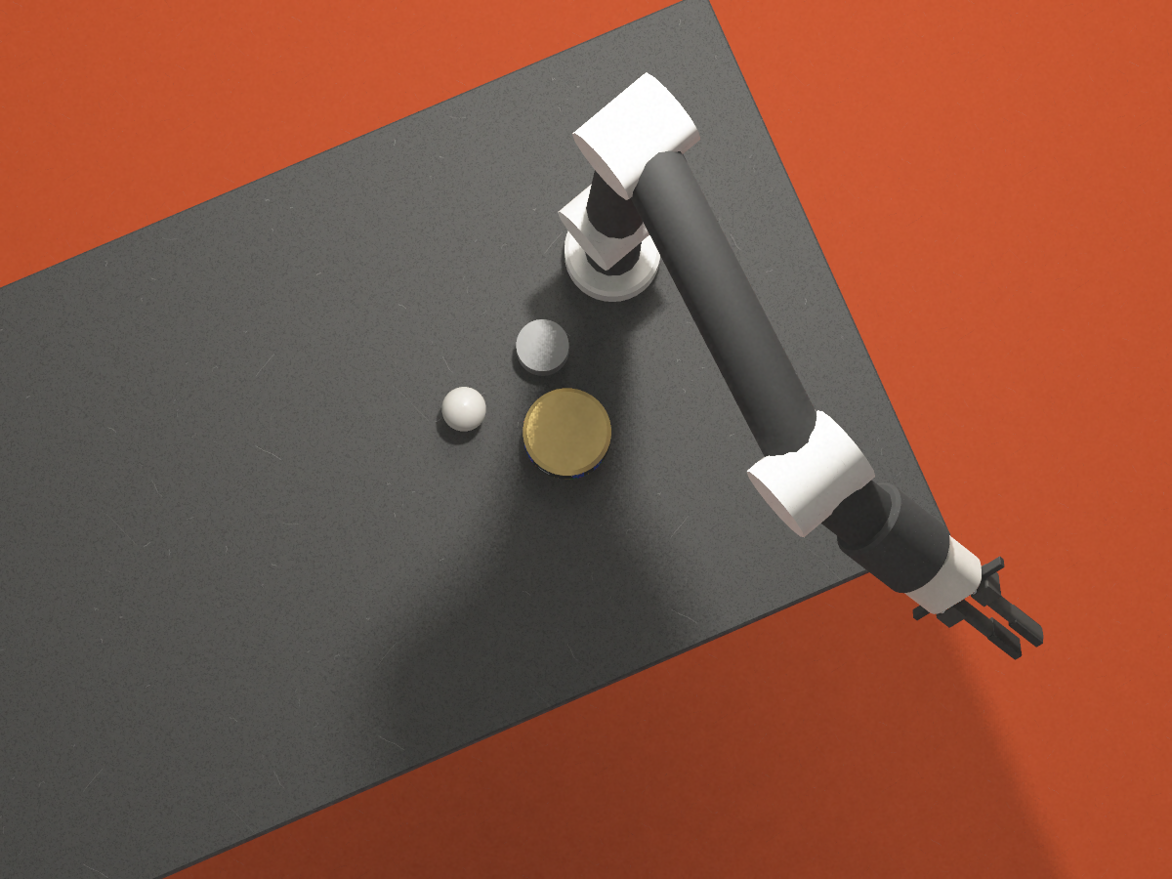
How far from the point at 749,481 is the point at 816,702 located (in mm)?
845

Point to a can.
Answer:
(566, 434)

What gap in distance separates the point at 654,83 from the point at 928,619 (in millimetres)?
1495

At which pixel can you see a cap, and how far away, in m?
(542, 347), 3.405 m

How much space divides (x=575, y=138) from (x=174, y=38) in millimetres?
1544

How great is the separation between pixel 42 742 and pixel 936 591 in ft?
3.057

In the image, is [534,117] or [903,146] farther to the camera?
[903,146]

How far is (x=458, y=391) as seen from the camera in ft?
11.122

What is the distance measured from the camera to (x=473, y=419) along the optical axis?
338.6 cm

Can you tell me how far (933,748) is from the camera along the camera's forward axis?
419.7 cm

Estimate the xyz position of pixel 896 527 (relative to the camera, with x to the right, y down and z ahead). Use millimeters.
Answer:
(254, 72, 2890)

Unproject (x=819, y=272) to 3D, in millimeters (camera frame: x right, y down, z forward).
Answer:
(228, -163, 3444)

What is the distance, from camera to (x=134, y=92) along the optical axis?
4313 millimetres

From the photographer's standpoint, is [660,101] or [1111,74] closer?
[660,101]

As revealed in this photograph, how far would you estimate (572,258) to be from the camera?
341.0 cm

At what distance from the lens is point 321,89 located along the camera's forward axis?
431.4 centimetres

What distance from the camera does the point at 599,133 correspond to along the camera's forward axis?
285.0 cm

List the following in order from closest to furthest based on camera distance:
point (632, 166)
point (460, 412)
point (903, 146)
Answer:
point (632, 166), point (460, 412), point (903, 146)

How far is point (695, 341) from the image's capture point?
3.434 metres
